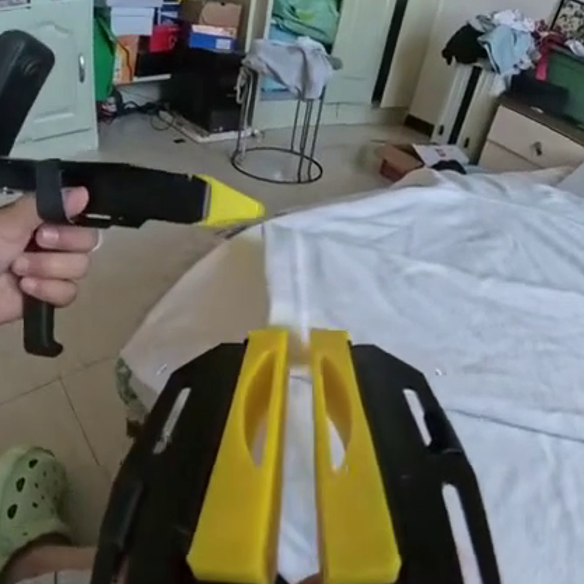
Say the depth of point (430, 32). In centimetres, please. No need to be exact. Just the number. 261
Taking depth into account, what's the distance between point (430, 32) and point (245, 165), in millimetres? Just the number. 1976
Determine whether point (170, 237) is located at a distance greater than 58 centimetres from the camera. Yes
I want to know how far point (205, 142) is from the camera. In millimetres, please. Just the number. 2191
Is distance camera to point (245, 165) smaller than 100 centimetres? No
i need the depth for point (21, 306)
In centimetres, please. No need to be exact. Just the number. 22
